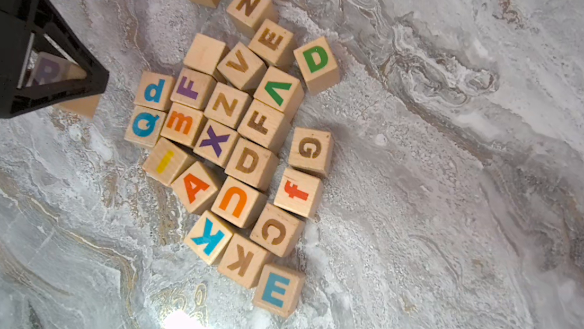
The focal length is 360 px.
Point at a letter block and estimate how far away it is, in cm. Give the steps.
Pixel: (282, 282)
Edge pixels: (258, 283), (299, 297)
Apparent span = √((299 − 258)² + (297 − 283)²) = 43 px
Actual span ≈ 3.3 cm
Depth = focal length × actual span / apparent span = 360 × 3.3 / 43 = 27.6 cm
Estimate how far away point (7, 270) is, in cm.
32.5
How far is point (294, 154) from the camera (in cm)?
28.3
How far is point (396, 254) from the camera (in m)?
0.289
